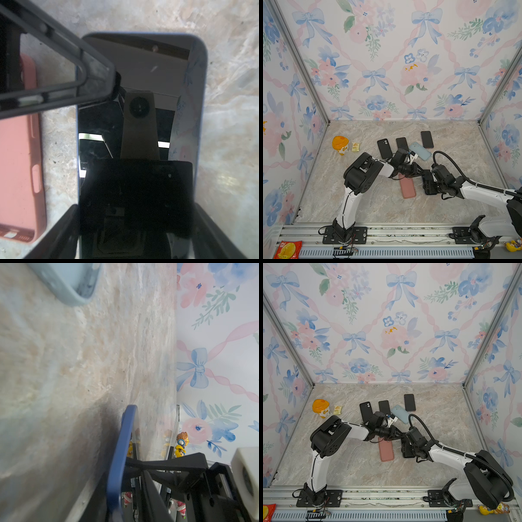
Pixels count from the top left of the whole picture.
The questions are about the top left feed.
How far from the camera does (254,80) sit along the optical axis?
83 millimetres

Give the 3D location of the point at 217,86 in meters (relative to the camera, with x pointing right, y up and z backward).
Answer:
(0.055, 0.025, -0.089)

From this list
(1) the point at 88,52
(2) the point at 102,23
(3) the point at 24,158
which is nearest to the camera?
(1) the point at 88,52

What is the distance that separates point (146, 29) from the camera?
0.099 m

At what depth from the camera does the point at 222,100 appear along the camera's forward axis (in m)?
0.088

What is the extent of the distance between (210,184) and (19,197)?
0.536 ft

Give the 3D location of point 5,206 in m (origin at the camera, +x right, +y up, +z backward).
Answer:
(-0.120, -0.070, -0.144)

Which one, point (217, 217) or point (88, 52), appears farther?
point (217, 217)

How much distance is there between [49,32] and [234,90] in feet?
0.331

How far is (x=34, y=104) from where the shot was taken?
0.211 feet

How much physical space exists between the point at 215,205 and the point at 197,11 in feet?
0.382

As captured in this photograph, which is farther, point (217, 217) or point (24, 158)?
point (24, 158)

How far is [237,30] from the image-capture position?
0.084 meters

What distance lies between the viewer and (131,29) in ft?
0.335

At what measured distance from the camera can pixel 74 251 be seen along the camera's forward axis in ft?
0.211

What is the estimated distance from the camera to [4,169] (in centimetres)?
14.2

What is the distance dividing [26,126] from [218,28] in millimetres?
163
